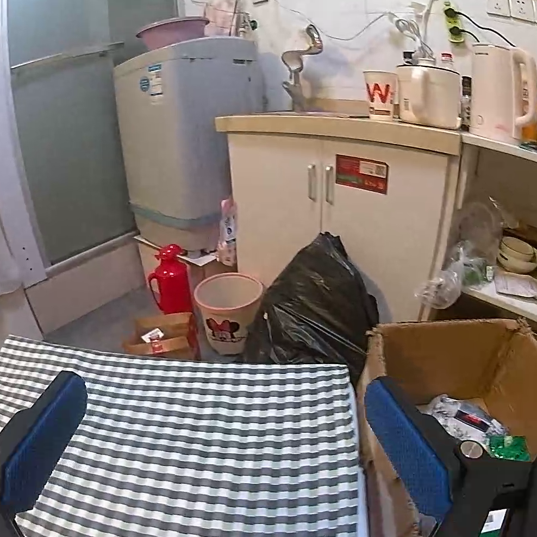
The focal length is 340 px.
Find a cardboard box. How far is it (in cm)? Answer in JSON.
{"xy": [177, 344], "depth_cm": 92.3}
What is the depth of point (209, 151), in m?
1.104
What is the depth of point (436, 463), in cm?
6.2
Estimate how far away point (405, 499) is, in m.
0.177
